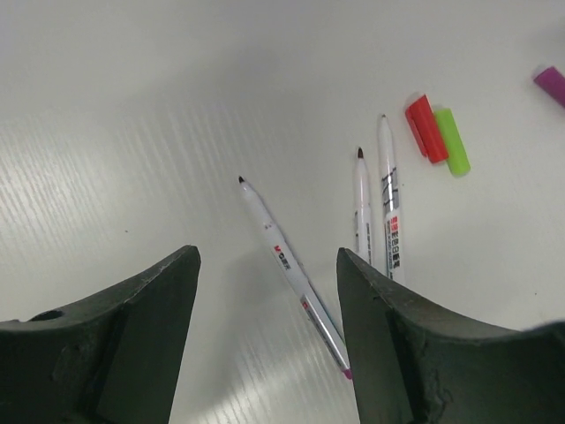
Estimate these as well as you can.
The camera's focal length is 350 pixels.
Q1. can u tell if the magenta cap at 550,79 is left or right of gripper
A1. right

Q2. Along the approach direction, how far must the gripper still advance to reach the green cap at 457,162 in centimetres?
A2. 8

Q3. how far to the red cap at 420,118 from the fingertips
[centimetres]
A3. 13

Q4. The magenta cap at 550,79 — depth in centimetres?
A4. 23

Q5. Is the green cap at 457,162 positioned to the left or right of the gripper in this frame?
A5. right

